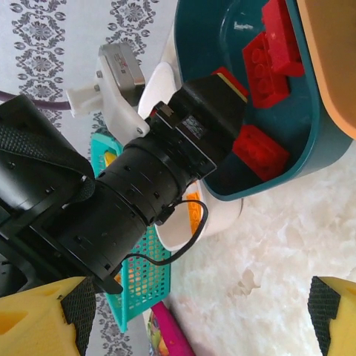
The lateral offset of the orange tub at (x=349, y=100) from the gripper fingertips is 89 mm to the right.
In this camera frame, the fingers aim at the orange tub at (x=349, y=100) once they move up.
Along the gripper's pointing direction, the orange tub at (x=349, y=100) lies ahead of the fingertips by 109 mm.
